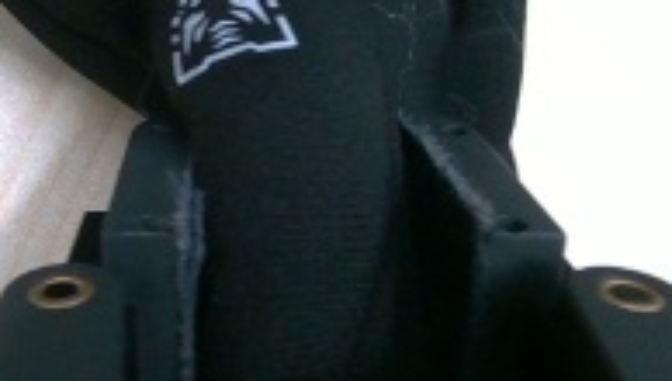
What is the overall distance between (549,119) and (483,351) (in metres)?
0.072

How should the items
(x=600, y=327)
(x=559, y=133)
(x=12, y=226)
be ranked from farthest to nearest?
(x=559, y=133) → (x=12, y=226) → (x=600, y=327)

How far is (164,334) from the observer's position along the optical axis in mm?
74

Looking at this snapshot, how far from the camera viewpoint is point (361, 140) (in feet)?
0.278

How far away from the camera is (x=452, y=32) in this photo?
0.382 feet

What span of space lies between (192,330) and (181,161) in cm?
1.8

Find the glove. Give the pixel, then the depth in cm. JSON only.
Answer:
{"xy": [278, 22], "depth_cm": 8.6}

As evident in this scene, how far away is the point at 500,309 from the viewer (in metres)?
0.079

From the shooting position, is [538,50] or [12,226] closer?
[12,226]

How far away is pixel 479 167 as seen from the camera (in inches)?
3.39

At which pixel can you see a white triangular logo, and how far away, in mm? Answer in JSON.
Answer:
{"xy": [226, 22], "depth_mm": 85}

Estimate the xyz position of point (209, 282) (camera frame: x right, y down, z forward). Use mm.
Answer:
(-14, 10, 80)

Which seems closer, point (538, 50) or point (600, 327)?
point (600, 327)

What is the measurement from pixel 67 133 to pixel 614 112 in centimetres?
9.9

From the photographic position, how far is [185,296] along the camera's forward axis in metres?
0.075

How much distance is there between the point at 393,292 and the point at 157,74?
38 millimetres

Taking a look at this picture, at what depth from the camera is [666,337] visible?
0.070 m

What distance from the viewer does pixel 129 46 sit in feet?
0.307

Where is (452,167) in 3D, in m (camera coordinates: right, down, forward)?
(0.012, -0.003, 0.086)
